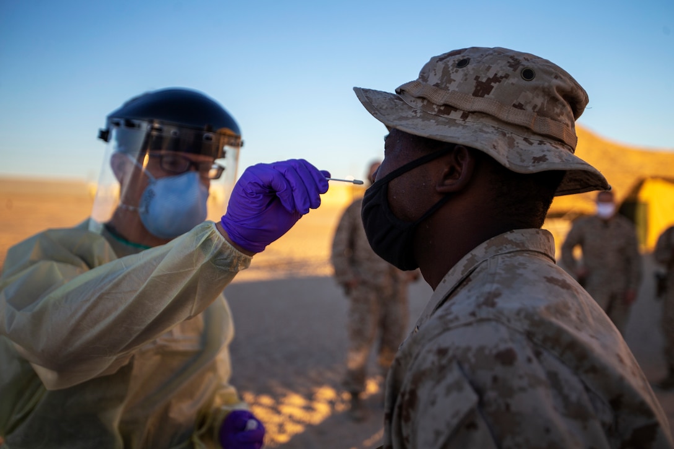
(1) Identify the one closer to the camera: the purple nitrile glove at pixel (272, 200) or the point at (161, 194).
Solution: The purple nitrile glove at pixel (272, 200)
(2) The camouflage boonie hat at pixel (495, 112) and the point at (111, 168): which is further from the camera?
Solution: The point at (111, 168)
(3) What's nearer the camera in this picture, the clear face shield at pixel (163, 176) or the point at (465, 224)?
Solution: The point at (465, 224)
(4) distance from camera to the white n95 mask at pixel (173, 204)?
Solution: 989 millimetres
(5) Depth estimate for the eyeglasses at pixel (188, 165), please.
Solution: 1038 millimetres
(6) What depth would a depth sensor at the camera report for the point at (188, 113)?
Solution: 1039 millimetres
